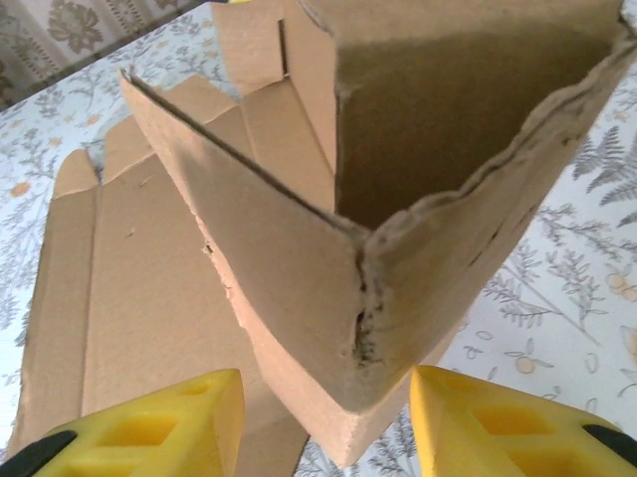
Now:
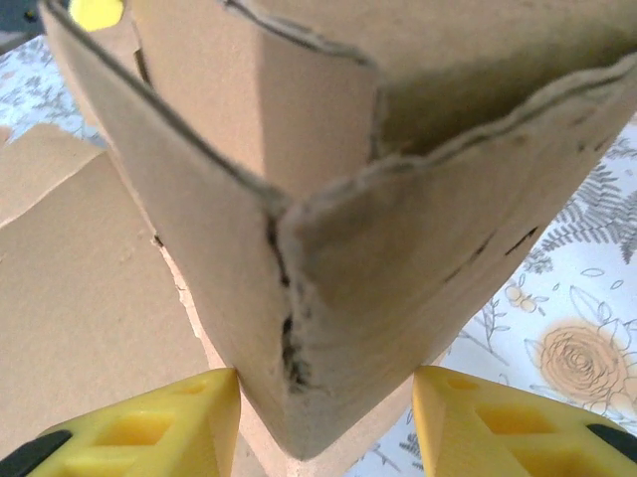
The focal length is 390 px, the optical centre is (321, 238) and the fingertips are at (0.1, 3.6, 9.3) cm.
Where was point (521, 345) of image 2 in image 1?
[616, 329]
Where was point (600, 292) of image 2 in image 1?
out of view
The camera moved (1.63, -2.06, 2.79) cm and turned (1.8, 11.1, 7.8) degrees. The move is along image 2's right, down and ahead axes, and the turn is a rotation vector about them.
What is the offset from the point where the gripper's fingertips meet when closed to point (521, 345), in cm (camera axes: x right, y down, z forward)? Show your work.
Same point in image 1: (616, 329)
Lens distortion: small
Without the rotation = (616, 329) rotated by (-1.8, -11.1, -7.8) degrees = (522, 299)
Shift in y = 299 − 345 = -46 px
Pixels from centre = 299 − 238 = 61 px
Depth = (focal length × move down − pixels from centre × move ahead) ÷ shift = (390 × (-2.06) − 61 × 2.79) ÷ (-46) = (-803.4 − 170.19) ÷ (-46) = -973.59 ÷ (-46) = 21.2 cm
Right of the camera ≈ 11.0 cm
Down from the camera ≈ 5.9 cm
Offset = (right, down, depth) − fingertips = (11.0, 5.9, 21.2) − (0.1, 3.6, 9.3) = (10.9, 2.3, 11.9) cm
Between the fingers? no
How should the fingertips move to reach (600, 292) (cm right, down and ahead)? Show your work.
Same point in image 1: out of view, so can't triangulate
Depth by eye ≈ 22.4 cm
Right of the camera ≈ 16.3 cm
Down from the camera ≈ 3.2 cm
Offset = (right, down, depth) − fingertips = (16.3, 3.2, 22.4) − (0.1, 3.6, 9.3) = (16.2, -0.4, 13.1) cm
Between the fingers? no
